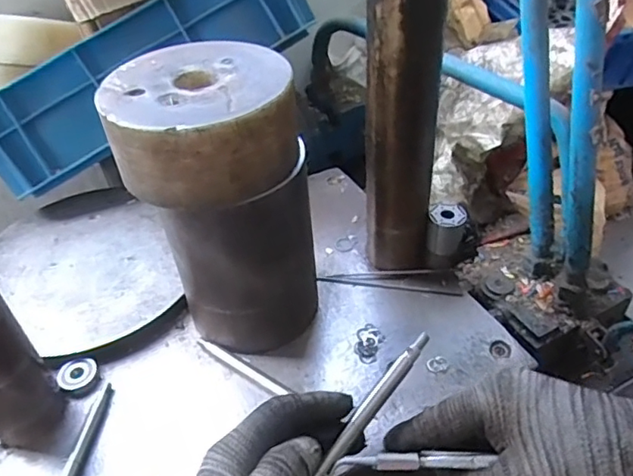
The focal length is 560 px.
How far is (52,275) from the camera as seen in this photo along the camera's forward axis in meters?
0.606

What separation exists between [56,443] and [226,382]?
153mm

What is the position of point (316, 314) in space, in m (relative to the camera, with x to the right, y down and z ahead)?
(0.000, 0.078, 0.573)

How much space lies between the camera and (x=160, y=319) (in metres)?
0.579

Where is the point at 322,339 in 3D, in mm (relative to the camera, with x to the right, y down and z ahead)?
(6, 100, 548)

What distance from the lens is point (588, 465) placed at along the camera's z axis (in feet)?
0.970

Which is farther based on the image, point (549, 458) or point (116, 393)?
point (116, 393)

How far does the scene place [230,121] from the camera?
37.9cm

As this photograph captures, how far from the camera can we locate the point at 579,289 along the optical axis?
642 millimetres

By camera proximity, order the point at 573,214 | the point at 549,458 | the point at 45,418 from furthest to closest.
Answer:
the point at 573,214 → the point at 45,418 → the point at 549,458

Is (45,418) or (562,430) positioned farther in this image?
(45,418)

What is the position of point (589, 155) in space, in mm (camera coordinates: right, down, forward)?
(268, -82, 547)

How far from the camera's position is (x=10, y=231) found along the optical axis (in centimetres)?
67.7

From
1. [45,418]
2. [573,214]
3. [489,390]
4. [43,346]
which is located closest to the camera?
[489,390]

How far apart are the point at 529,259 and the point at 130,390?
48.5 centimetres

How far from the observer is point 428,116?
50.0 cm

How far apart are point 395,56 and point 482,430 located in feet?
0.945

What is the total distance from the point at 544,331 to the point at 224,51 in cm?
46.1

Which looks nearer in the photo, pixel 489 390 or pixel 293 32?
pixel 489 390

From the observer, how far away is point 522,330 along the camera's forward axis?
2.133 ft

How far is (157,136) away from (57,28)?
462 mm

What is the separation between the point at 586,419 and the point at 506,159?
0.561 meters

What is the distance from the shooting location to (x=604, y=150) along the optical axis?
1252 millimetres
